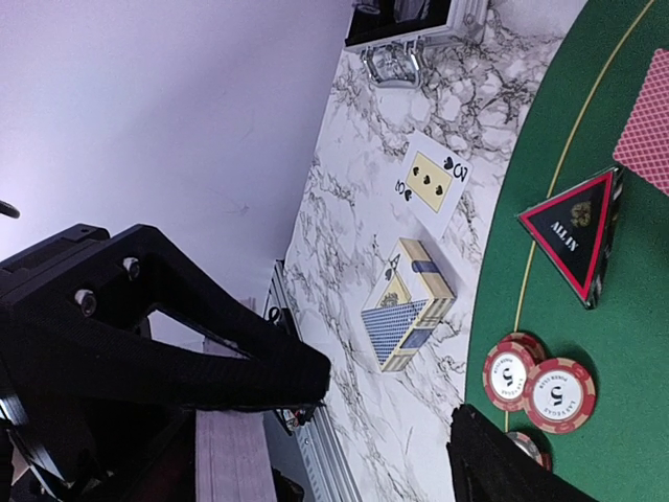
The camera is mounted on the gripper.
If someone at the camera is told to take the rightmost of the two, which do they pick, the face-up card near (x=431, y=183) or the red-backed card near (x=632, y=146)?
the red-backed card
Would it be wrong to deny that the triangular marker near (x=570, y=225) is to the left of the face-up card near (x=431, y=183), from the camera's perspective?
no
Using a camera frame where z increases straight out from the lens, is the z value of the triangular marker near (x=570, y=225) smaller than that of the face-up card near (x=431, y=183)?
yes
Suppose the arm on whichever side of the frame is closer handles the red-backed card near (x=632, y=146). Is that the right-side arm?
yes
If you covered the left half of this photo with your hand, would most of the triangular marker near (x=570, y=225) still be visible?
yes
